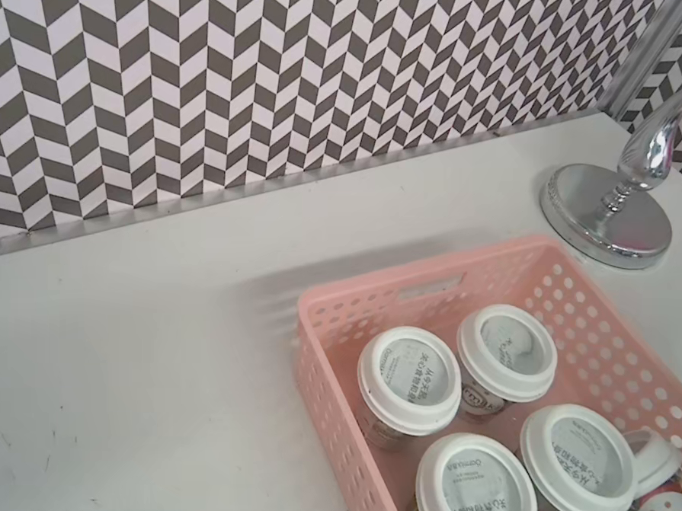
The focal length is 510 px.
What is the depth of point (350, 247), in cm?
52.9
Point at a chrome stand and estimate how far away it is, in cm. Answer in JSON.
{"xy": [598, 205], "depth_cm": 60.3}
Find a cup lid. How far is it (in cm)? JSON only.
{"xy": [471, 485], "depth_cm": 31.7}
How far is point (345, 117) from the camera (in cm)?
57.9
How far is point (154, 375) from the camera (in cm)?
40.7
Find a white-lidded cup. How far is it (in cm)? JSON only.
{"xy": [507, 346], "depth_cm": 39.4}
